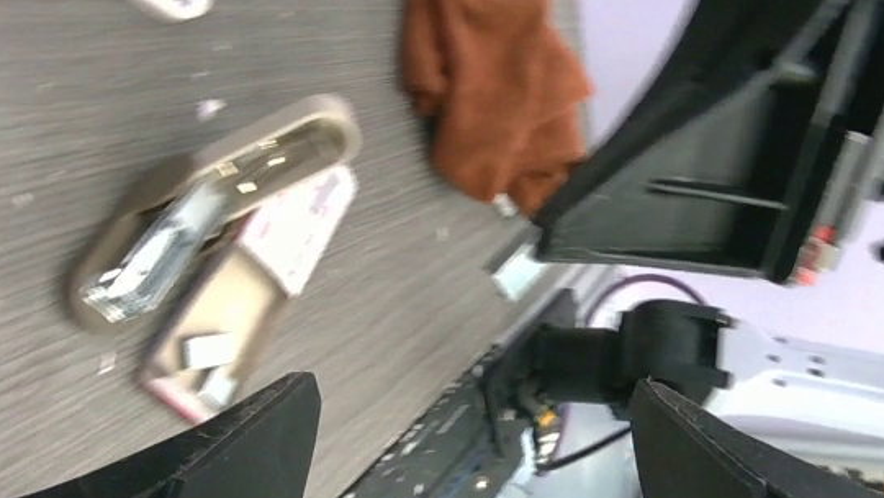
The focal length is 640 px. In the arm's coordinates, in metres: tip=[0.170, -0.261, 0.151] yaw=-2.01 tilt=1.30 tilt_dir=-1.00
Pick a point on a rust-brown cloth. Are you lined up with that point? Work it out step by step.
Rust-brown cloth: at (487, 63)
Going straight down, the gripper lands at: (97, 376)
Gap right in the image ~ 0.203 m
Gap up in the image ~ 0.187 m
Image right, in the arm's axes = (cos(yaw), sin(yaw)) = (cos(-2.01), sin(-2.01)) = (-0.425, -0.905)
Image up, in the arm's axes = (-sin(yaw), cos(yaw)) = (0.905, -0.425)
Move = gap right * image right + gap up * image up = 0.203 * (-0.425, -0.905) + 0.187 * (0.905, -0.425) = (0.083, -0.263) m
New position = tip + move = (0.170, -0.261) + (0.083, -0.263) = (0.253, -0.524) m
Length of the move = sqrt(0.083**2 + (-0.263)**2) = 0.276 m
Lined up (within 0.02 m)? 0.276 >= 0.02, so no
